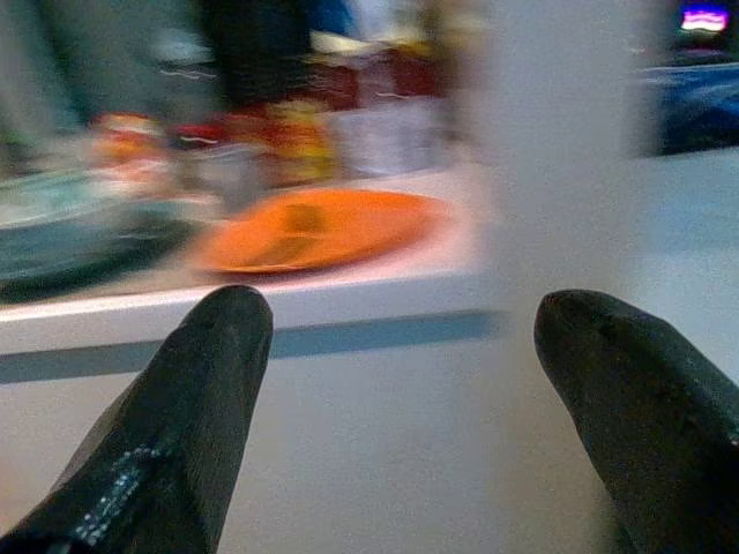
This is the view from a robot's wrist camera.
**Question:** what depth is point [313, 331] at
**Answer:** 36.3 cm.

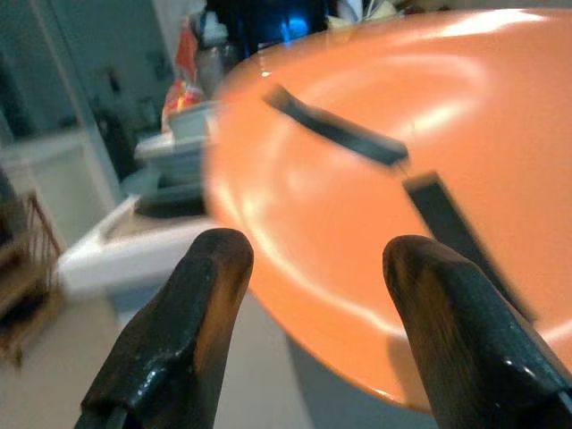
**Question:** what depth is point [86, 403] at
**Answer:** 5.6 cm.

